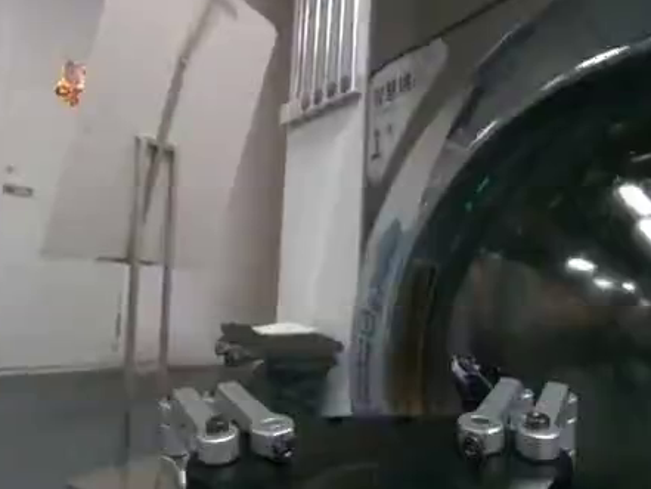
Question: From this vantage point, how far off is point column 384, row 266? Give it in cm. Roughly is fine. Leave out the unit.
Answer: 42

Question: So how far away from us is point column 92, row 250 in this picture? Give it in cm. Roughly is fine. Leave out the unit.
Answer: 138

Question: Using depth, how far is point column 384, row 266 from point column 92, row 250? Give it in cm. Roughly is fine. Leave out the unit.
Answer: 120

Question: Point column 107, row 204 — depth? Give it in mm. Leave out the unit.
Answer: 1391

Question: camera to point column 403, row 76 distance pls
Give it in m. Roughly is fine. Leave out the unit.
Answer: 0.47

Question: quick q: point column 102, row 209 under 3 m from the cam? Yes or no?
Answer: yes

